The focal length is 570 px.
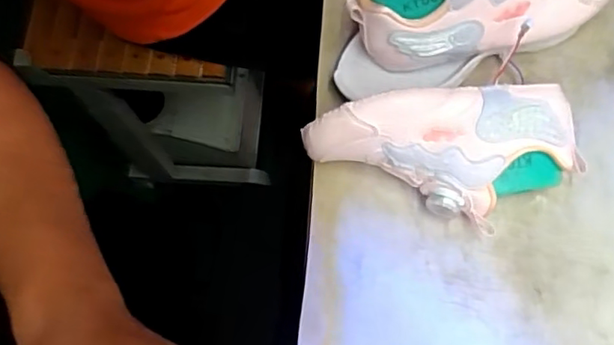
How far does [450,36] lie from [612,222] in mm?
181

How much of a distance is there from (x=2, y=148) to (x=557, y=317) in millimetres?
376

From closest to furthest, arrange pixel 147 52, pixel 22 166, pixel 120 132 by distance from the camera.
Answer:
1. pixel 22 166
2. pixel 147 52
3. pixel 120 132

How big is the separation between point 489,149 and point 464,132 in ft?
0.07

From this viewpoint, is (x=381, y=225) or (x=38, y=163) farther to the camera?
(x=381, y=225)

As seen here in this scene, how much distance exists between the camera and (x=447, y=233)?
41.6 cm

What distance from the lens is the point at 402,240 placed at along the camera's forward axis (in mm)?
418

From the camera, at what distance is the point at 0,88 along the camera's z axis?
14.27 inches

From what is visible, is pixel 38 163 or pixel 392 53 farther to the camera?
pixel 392 53

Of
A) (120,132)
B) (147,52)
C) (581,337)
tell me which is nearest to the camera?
(581,337)

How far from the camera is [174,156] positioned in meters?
1.07

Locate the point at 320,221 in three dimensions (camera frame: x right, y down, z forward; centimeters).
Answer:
(1.1, 3.7, 43.0)

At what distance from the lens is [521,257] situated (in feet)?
1.34

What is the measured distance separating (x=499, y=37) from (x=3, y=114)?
0.34 meters

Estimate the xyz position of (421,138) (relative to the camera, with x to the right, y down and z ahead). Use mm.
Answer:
(77, -23, 383)

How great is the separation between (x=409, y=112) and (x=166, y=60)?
0.47m

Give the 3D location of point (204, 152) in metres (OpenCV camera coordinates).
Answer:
(-0.190, -0.037, 1.063)

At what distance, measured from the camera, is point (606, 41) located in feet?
1.53

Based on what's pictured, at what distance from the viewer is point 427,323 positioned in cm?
39.8

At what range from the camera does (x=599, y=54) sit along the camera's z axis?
462 mm

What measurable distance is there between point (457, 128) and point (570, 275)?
0.451 ft

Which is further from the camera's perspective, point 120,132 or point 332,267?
point 120,132

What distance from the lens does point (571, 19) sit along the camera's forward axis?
0.41 meters
